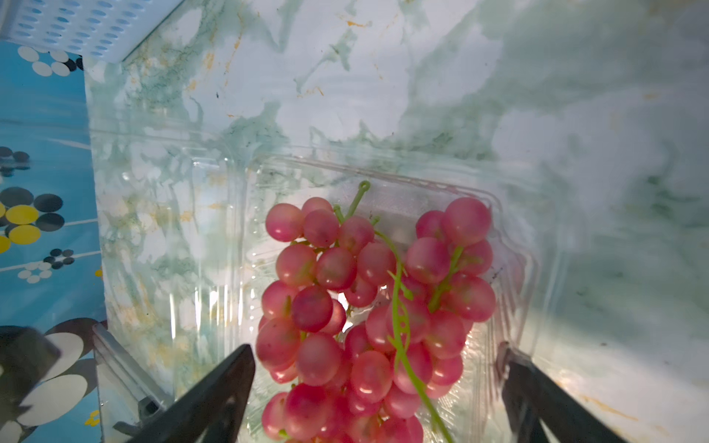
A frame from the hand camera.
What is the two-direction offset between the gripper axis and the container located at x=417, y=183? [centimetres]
The gripper should go 2.6 centimetres right and 4.3 centimetres up.
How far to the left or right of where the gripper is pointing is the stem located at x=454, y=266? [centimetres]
Close to 3.5 centimetres right.
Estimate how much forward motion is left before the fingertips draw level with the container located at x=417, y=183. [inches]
Approximately 2.6 inches.
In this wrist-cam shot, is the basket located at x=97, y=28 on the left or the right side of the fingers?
Hmm, left.
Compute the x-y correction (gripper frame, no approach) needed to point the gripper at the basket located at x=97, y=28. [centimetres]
The in-plane displacement from the gripper axis to the basket located at x=97, y=28 amounts to 25.5 centimetres left and 13.1 centimetres up.
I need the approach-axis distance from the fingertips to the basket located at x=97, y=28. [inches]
About 8.4 inches.
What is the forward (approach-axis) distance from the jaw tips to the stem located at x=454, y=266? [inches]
Roughly 0.8 inches.
